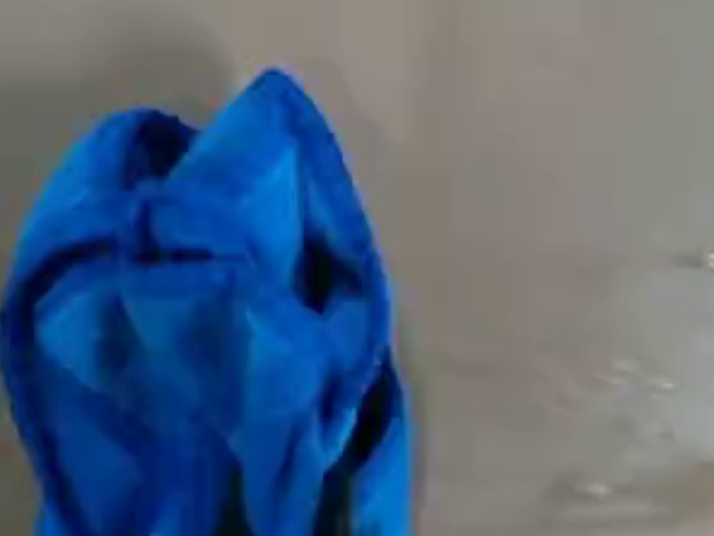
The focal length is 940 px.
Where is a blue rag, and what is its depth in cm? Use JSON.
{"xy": [194, 310], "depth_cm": 13.8}
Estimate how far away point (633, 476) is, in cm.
19.3
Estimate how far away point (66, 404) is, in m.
0.148
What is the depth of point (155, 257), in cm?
14.3
